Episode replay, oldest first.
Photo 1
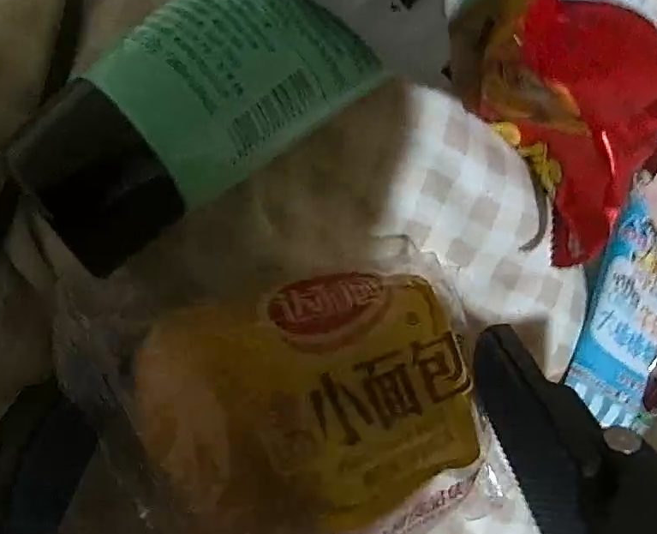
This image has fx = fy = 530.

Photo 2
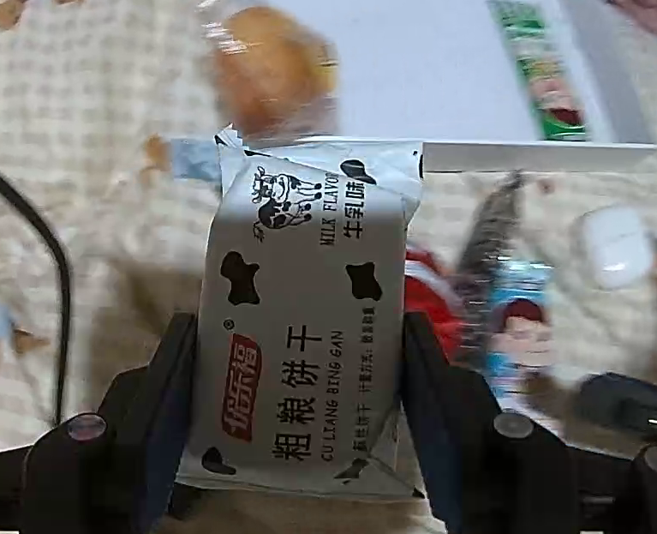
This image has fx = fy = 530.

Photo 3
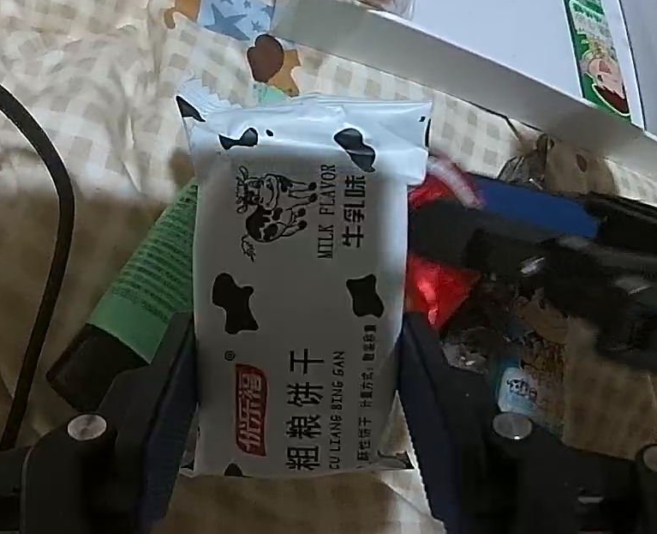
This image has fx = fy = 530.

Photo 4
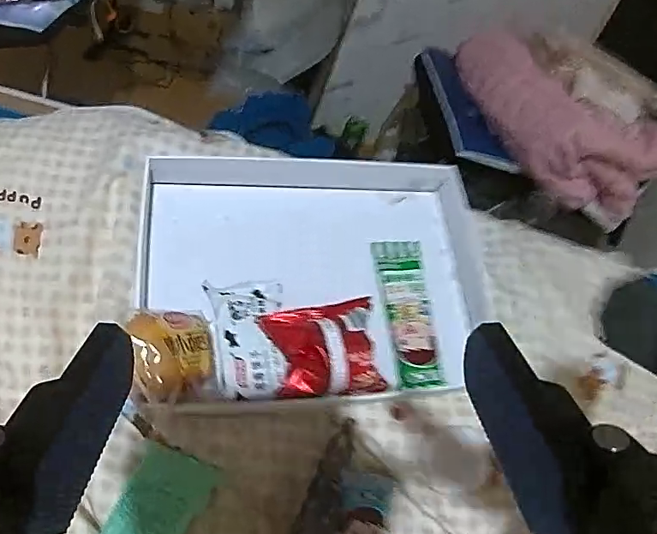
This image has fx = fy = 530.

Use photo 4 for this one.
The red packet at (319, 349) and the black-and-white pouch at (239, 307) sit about seven centimetres from each other.
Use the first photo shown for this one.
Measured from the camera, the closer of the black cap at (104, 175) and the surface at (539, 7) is the black cap at (104, 175).
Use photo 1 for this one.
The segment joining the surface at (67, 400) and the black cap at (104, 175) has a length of four centimetres.
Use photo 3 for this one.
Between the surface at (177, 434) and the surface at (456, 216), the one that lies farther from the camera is the surface at (456, 216).
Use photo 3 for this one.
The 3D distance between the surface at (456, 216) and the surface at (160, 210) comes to ten centimetres.
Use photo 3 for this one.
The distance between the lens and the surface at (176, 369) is ten centimetres.
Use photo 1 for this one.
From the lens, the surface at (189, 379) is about nine centimetres away.
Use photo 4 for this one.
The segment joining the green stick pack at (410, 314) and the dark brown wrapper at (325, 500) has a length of sixteen centimetres.
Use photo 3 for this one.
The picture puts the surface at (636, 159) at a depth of twenty-seven centimetres.
